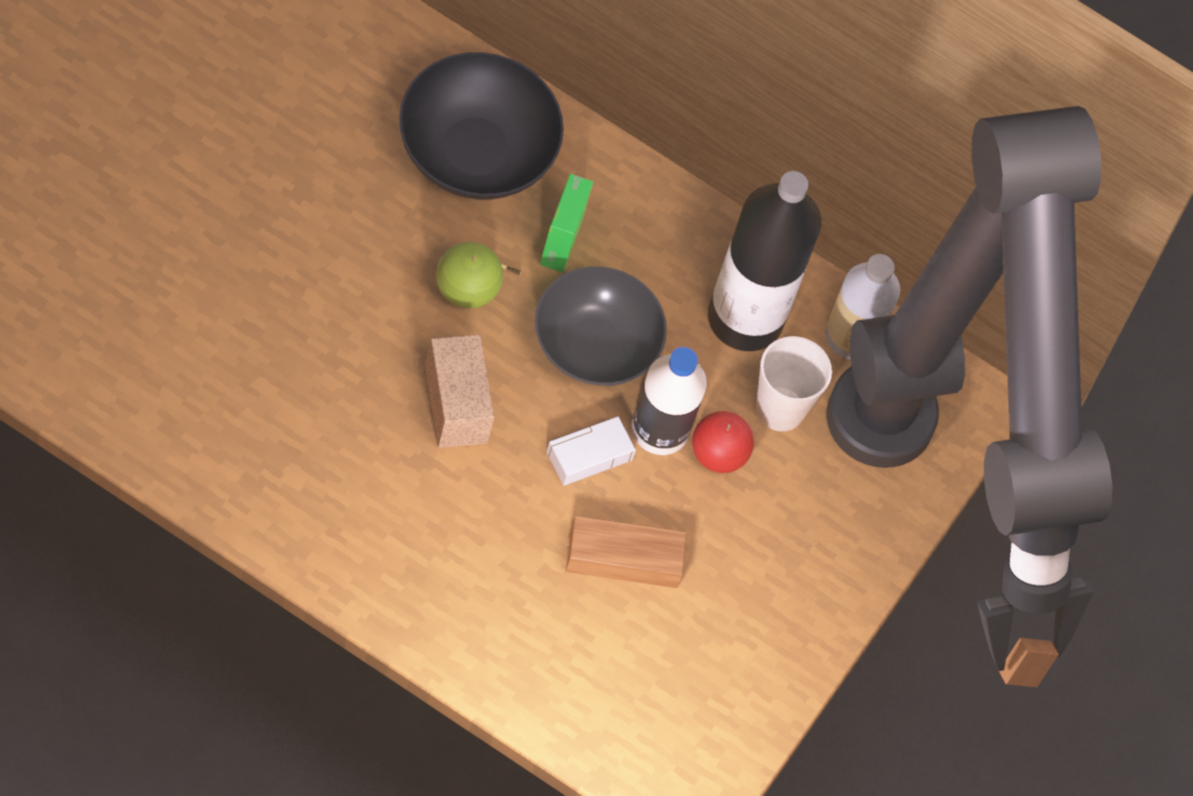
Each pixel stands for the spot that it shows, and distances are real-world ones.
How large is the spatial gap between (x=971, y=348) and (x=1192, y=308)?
427mm

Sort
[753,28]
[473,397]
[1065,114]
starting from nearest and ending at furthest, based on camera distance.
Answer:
1. [1065,114]
2. [473,397]
3. [753,28]

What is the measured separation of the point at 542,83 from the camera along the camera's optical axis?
209.03 inches

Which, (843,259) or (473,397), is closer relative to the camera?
(473,397)

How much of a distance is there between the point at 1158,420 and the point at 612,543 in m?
1.29

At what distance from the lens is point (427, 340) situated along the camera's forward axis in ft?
17.08

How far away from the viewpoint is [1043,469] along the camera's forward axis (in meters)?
4.59

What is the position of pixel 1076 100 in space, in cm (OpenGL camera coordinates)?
(55.6, 34.4, -540.2)

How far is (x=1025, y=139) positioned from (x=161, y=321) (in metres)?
1.11

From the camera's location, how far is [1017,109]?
17.999ft

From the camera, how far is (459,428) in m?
5.11

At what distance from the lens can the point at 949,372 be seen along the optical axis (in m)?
5.07

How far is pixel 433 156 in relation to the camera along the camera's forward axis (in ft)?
17.41

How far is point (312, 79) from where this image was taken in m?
5.33

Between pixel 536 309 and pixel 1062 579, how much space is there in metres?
0.77

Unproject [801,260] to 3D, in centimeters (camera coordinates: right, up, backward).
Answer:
(22.3, 15.0, -508.1)

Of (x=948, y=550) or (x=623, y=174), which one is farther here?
(x=948, y=550)
